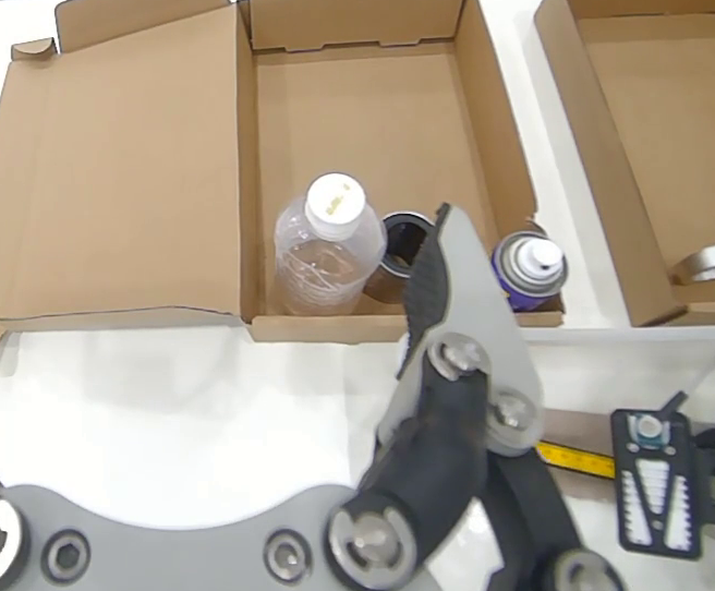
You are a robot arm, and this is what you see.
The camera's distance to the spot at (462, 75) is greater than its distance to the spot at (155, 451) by 116mm.
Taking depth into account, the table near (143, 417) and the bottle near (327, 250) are 220mm apart.
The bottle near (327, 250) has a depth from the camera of 306mm.
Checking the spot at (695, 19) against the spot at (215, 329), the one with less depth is the spot at (215, 329).
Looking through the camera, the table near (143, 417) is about 409mm away.
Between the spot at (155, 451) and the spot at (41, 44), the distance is 429mm.
